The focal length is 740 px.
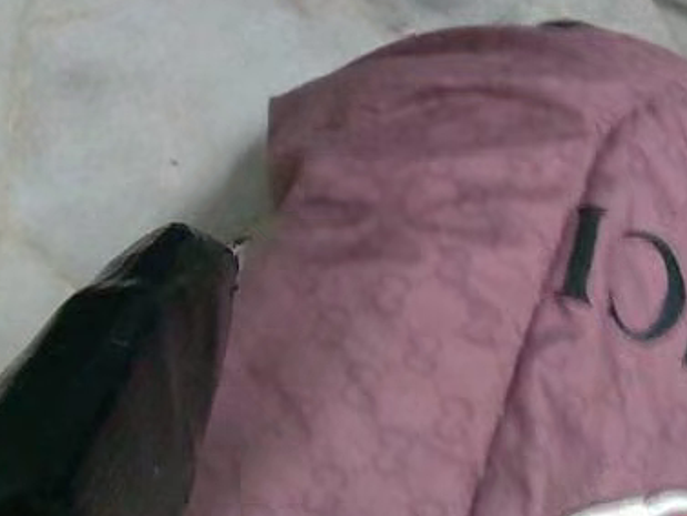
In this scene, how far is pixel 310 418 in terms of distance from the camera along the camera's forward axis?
0.827 feet

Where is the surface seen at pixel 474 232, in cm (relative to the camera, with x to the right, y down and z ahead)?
(5.0, -1.0, 28.0)

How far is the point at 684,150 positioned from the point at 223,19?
545mm

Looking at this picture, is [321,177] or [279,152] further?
[279,152]

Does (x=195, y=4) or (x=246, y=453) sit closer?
(x=246, y=453)

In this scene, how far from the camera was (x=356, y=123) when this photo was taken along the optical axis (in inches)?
13.61

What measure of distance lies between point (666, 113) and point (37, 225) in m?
0.537

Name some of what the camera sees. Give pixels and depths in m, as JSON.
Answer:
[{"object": "pink garment", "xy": [562, 352], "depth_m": 0.268}]

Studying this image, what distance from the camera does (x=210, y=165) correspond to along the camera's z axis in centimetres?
71.3

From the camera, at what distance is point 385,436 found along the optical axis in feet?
0.821

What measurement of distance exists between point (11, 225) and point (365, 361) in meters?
0.500

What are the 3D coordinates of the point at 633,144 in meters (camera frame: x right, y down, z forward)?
(0.122, -0.047, 0.302)

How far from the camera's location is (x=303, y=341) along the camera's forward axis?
26.6 cm

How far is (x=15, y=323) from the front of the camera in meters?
0.647

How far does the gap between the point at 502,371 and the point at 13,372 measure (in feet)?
0.703

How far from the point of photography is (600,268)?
0.279 meters

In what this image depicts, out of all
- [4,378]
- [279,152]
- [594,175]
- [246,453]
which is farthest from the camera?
[279,152]

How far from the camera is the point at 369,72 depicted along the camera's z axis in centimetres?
38.4
